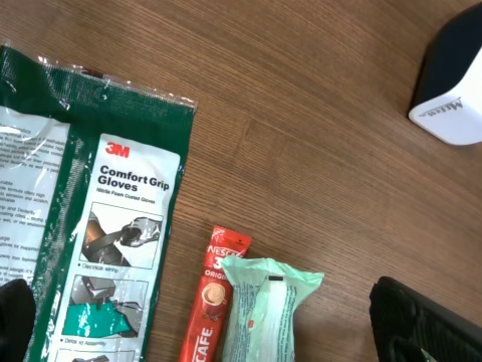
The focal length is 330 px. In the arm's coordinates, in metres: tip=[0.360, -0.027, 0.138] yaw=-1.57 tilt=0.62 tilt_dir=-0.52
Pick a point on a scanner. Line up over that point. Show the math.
Scanner: pixel (475, 80)
Where the gripper would land: (136, 245)
Gap right in the picture ~ 0.281 m
Gap up in the picture ~ 0.138 m
Picture right, in the arm's axes = (cos(yaw), sin(yaw)) = (cos(-1.57), sin(-1.57)) = (0.001, -1.000)
Picture up, in the arm's axes = (-sin(yaw), cos(yaw)) = (1.000, 0.001)
Move = gap right * picture right + gap up * picture up = 0.281 * (0.001, -1.000) + 0.138 * (1.000, 0.001) = (0.138, -0.281) m
New position = tip + move = (0.360, -0.027) + (0.138, -0.281) = (0.498, -0.308) m
Distance to move = sqrt(0.138**2 + (-0.281)**2) = 0.313 m
Lined up already (within 0.02 m)? 0.313 >= 0.02, so no
